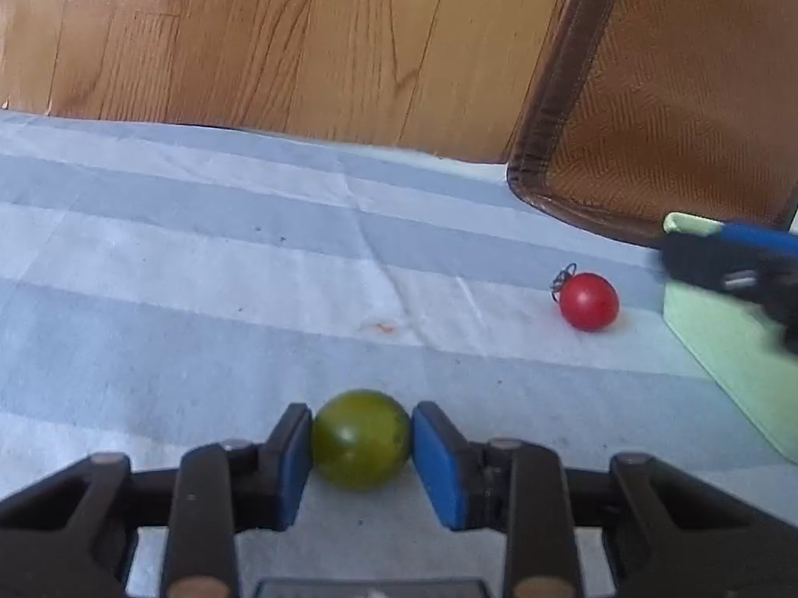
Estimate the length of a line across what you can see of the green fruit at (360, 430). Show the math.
True size ≈ 2.6 cm
Opposite edges: (360, 390), (360, 489)
Apparent size = 489 - 390 = 99 px
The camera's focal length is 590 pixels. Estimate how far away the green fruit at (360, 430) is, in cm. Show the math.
Distance = focal length × true size / apparent size = 590 × 2.6 / 99 = 15.5 cm
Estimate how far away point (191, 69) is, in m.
0.385
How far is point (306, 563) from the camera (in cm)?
13.5
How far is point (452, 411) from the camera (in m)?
0.199
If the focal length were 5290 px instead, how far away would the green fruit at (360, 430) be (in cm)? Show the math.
Distance = focal length × true size / apparent size = 5290 × 2.6 / 99 = 138.9 cm
